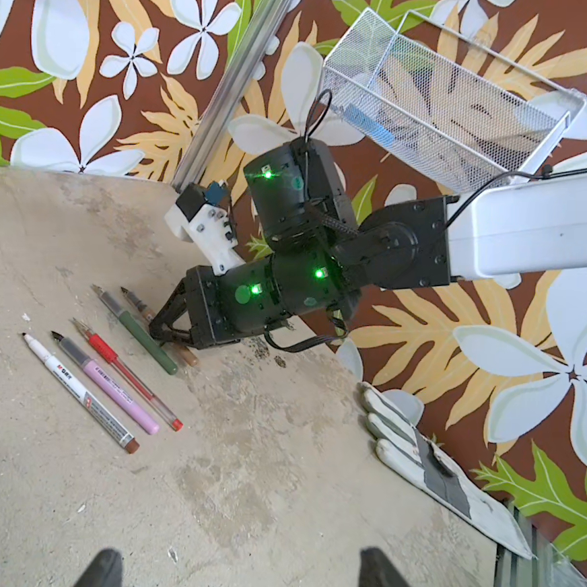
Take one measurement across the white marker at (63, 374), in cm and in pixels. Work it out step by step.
True size ~ 12.9 cm
Endpoints: (24, 333), (136, 450)
Apparent size = sqrt((136 - 24)**2 + (450 - 333)**2) = 162 px
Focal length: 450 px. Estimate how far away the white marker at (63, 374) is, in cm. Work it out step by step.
Depth = focal length * true size / apparent size = 450 * 12.9 / 162 = 35.8 cm
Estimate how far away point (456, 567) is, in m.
0.48
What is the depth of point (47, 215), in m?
0.53
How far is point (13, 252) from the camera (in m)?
0.45
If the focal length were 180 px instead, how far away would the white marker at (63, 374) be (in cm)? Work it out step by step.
Depth = focal length * true size / apparent size = 180 * 12.9 / 162 = 14.3 cm
